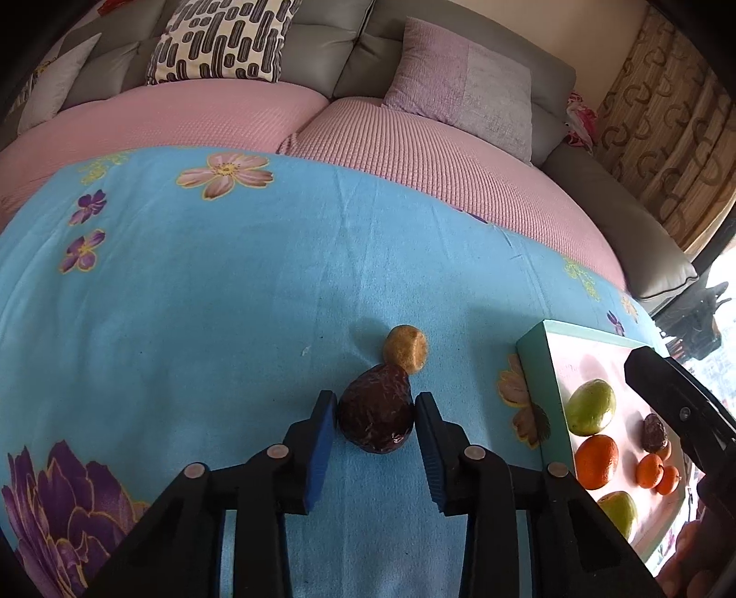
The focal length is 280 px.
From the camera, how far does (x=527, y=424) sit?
15.7 cm

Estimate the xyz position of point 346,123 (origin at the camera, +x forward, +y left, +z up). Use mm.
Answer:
(359, 42, 314)

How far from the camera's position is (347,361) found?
0.475ft

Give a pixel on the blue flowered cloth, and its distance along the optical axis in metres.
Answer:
(207, 299), 0.135 metres

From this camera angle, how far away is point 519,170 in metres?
0.47

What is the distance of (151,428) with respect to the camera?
92 millimetres

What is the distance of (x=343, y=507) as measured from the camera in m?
0.10

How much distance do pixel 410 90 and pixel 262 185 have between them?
1.671 feet

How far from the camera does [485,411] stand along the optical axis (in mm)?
154

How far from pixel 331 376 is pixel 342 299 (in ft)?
0.16

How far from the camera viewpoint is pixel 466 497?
0.06 metres

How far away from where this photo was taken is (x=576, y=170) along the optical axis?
61.8 centimetres

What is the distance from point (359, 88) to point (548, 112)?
65.7 centimetres

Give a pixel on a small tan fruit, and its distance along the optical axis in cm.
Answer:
[406, 353], 14.0 cm

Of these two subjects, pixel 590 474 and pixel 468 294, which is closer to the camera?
pixel 590 474

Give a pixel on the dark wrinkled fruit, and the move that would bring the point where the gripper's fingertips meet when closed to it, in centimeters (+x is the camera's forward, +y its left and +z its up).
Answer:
[375, 414], offset (-2.2, -0.1, -0.1)

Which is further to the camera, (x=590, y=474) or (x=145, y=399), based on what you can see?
(x=590, y=474)

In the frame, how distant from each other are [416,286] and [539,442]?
5.38 inches

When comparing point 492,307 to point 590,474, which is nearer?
point 590,474

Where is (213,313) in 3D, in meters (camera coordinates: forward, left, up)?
(0.133, 0.085, 0.006)
